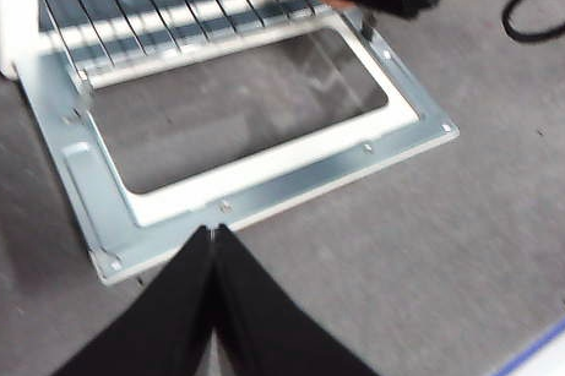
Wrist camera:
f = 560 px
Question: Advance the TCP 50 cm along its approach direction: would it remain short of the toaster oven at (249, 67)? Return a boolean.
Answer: false

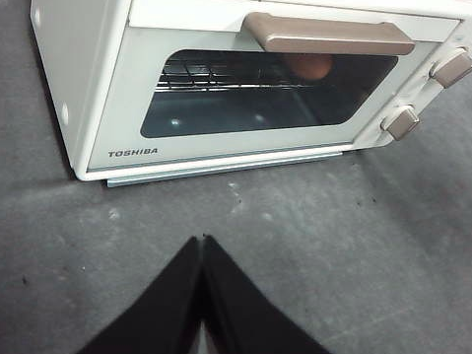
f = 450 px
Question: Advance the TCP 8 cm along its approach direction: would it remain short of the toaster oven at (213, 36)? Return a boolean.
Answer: true

